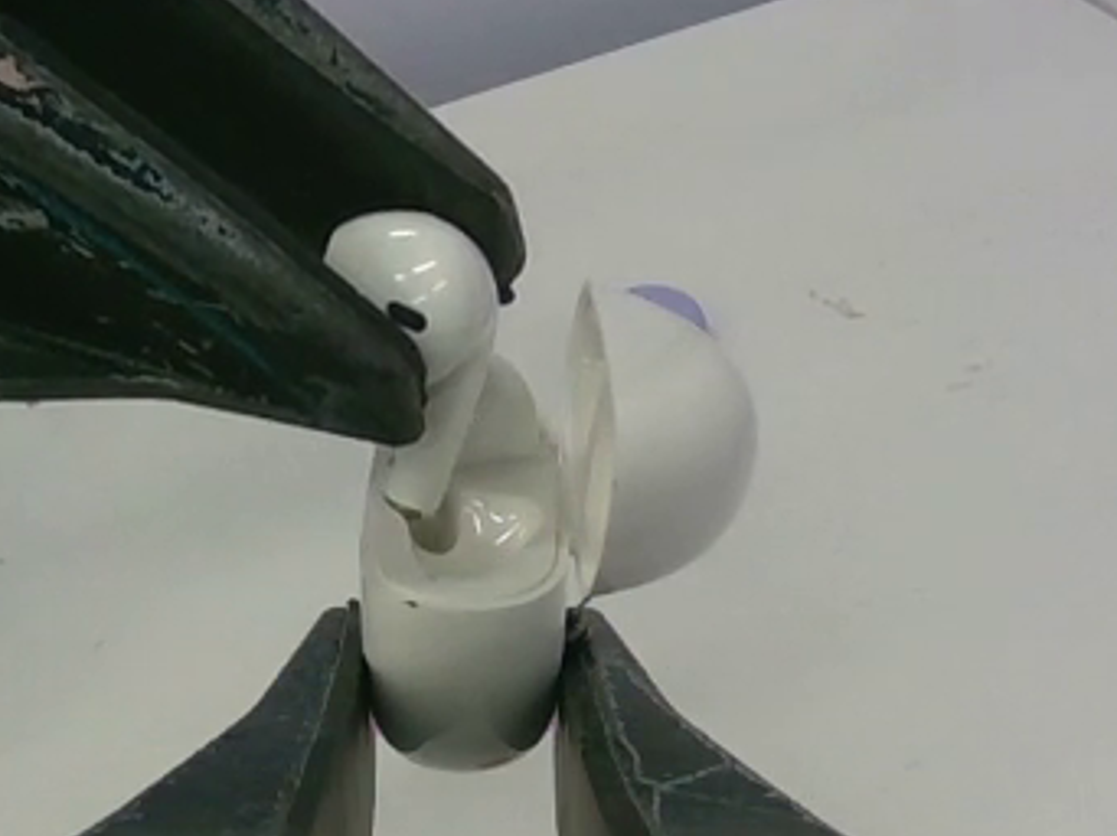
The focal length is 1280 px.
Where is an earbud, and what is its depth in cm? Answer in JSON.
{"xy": [409, 262], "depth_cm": 11.0}
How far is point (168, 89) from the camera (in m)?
0.11
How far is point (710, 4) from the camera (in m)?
0.82
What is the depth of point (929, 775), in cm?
41.7
